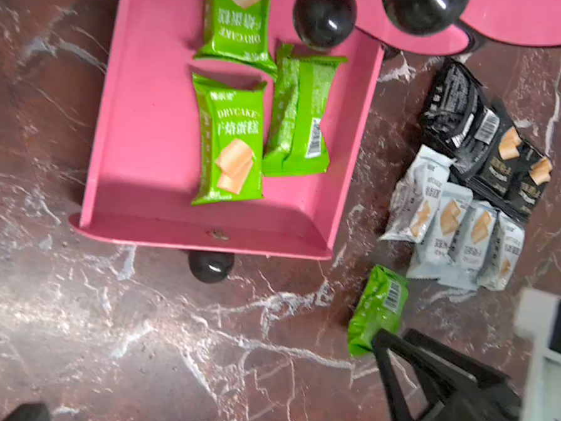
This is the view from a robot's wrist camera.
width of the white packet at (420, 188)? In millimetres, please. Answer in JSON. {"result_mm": 40}
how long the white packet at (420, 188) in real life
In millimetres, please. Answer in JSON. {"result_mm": 77}
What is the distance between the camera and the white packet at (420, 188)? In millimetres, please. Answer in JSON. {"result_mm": 355}
